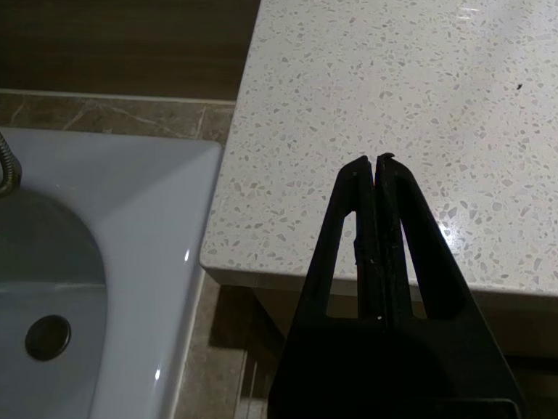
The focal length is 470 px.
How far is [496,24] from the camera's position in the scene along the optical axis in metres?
0.32

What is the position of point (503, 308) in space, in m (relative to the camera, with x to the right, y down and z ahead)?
(0.133, 0.058, 0.263)

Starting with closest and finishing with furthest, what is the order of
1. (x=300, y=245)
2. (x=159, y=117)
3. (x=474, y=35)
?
(x=300, y=245), (x=474, y=35), (x=159, y=117)

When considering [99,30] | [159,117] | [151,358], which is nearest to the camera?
[151,358]

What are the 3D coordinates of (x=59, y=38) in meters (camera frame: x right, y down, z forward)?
(-0.255, -0.202, 0.573)

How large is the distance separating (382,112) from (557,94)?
0.12 metres

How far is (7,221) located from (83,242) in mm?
105

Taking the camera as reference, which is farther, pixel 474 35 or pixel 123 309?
pixel 123 309

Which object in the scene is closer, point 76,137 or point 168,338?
point 168,338

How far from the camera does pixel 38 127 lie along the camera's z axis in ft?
2.17

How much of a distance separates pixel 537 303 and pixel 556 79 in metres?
0.15

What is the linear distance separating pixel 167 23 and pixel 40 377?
44.5 centimetres

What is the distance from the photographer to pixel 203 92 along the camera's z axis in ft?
2.06

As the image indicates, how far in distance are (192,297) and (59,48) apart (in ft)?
1.14

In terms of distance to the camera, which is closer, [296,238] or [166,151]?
[296,238]

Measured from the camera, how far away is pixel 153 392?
45.0 cm

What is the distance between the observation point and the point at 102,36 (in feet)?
1.84

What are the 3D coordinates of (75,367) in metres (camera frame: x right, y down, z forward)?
(-0.243, 0.191, 0.598)

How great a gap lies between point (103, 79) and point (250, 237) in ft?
1.49

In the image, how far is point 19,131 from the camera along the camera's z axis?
2.034 ft

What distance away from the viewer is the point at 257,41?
1.117 ft

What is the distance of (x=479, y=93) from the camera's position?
0.976ft

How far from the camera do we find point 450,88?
0.30 m
